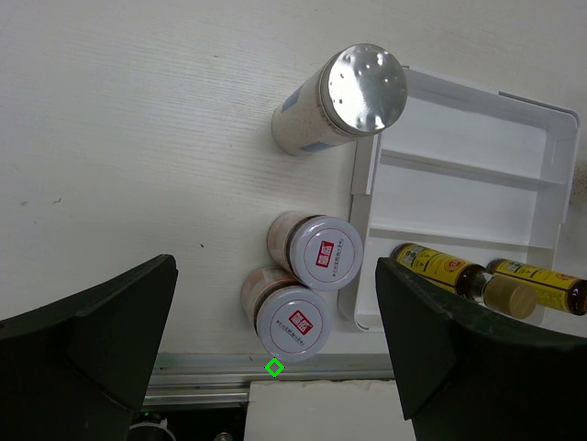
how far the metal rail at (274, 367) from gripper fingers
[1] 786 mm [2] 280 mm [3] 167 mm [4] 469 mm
2

